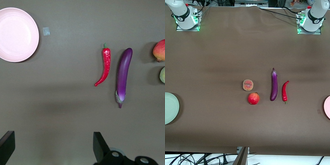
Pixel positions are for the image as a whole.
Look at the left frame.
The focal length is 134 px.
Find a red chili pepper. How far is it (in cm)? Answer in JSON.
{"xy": [105, 65], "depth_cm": 53.8}
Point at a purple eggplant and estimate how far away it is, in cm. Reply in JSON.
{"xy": [123, 73], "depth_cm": 52.5}
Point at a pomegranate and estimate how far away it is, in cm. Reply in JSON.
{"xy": [163, 49], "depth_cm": 48.8}
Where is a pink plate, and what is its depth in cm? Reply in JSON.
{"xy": [13, 34], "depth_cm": 51.9}
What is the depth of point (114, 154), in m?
0.103
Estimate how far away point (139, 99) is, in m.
0.584
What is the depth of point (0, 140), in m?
0.127
